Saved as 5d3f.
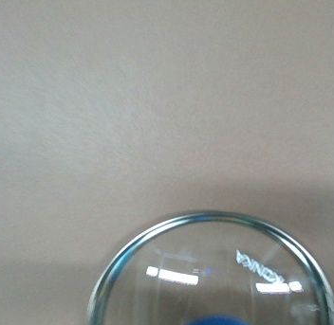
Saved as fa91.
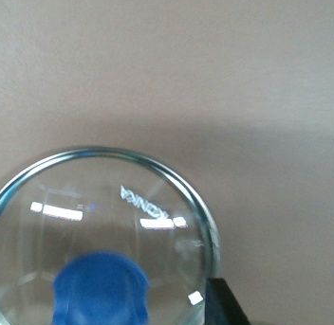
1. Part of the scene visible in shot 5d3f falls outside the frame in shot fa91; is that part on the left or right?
left
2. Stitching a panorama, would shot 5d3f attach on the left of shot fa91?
yes
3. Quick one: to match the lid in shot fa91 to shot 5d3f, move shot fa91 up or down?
down
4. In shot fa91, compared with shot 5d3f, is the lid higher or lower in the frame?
higher
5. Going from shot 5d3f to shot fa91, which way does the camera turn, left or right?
right
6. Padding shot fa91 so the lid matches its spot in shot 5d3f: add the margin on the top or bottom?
top
